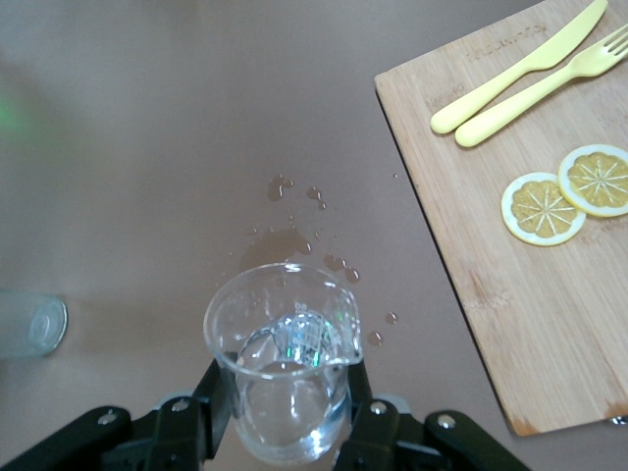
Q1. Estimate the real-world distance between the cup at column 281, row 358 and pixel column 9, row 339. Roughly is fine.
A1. 38 centimetres

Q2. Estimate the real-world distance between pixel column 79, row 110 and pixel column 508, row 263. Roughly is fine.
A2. 57 centimetres

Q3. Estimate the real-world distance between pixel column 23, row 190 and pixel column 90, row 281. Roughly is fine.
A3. 20 centimetres

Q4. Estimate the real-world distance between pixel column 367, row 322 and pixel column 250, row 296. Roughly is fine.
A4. 15 centimetres

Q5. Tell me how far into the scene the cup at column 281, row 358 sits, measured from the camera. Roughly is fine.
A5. 16 centimetres

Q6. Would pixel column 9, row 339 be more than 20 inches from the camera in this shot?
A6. no

